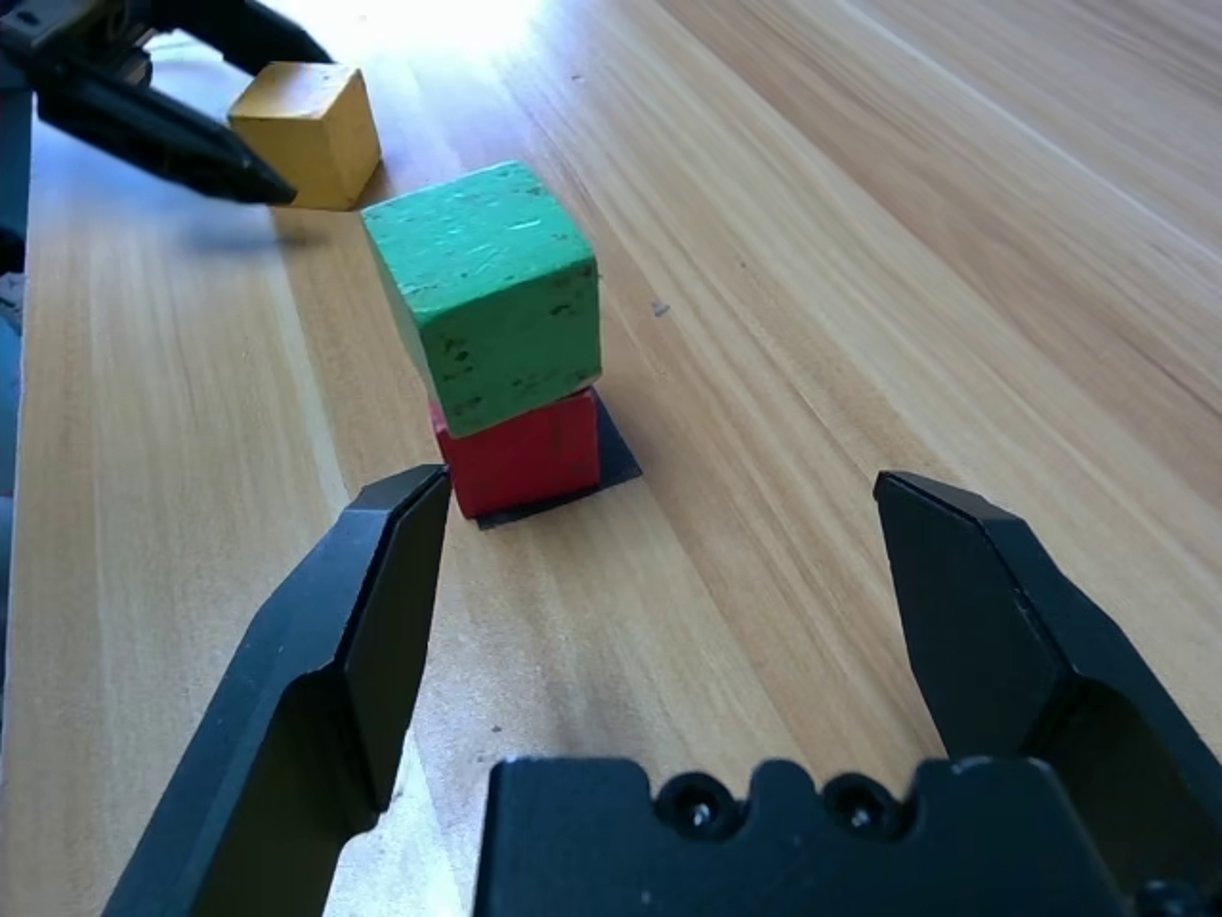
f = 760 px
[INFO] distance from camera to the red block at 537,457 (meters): 0.199
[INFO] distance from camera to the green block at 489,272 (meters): 0.152
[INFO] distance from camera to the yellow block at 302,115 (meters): 0.271
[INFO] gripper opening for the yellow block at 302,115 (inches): 2.1
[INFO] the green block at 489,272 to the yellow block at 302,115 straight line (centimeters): 17.0
